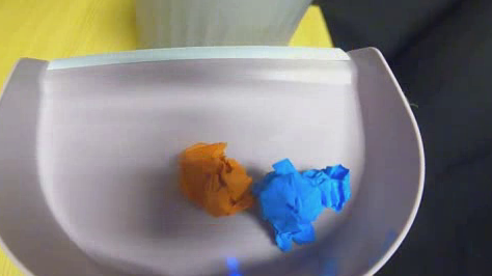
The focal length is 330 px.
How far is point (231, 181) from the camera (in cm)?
15.7
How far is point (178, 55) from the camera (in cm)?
16.4
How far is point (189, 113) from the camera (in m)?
0.170
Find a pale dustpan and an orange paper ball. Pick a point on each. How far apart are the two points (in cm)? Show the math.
Pale dustpan: at (119, 191), depth ≈ 16.0 cm
Orange paper ball: at (213, 177), depth ≈ 15.7 cm
Gap across the image ≈ 4.7 cm
Depth gap = 16.0 − 15.7 = 0.3 cm
Straight-line distance = √(gap across the image² + depth gap²) = √(4.7² + 0.3²) = 4.7 cm
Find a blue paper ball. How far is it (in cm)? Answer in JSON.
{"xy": [299, 199], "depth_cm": 14.5}
